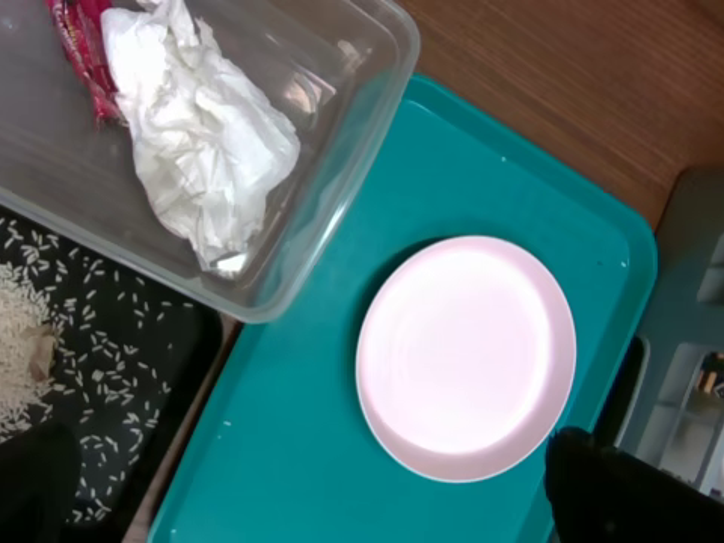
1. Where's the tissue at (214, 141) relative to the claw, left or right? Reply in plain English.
For alignment with the tissue at (214, 141), the direction of travel is left.
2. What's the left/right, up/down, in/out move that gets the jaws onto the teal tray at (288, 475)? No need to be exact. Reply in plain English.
In the tool frame, the teal tray is offset from the fingertips by 20 mm left, 220 mm down and 186 mm forward.
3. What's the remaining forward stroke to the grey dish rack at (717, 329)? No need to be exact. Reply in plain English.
Measured along the approach axis, the fingertips are short of the grey dish rack by 238 mm.
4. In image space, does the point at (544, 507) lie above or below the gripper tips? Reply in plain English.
In the camera image, the point at (544, 507) is below the gripper tips.
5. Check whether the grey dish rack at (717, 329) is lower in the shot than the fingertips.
No.
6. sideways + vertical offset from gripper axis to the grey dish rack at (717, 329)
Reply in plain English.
The in-plane displacement from the gripper axis to the grey dish rack at (717, 329) amounts to 301 mm right and 126 mm down.
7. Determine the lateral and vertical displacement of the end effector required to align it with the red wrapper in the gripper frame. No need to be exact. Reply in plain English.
To face the red wrapper head-on, the hand should translate 128 mm left and 76 mm up.
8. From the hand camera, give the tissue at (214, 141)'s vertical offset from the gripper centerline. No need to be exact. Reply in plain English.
From the hand camera's perspective, the tissue at (214, 141) is offset from the gripper centerline by 13 mm up.
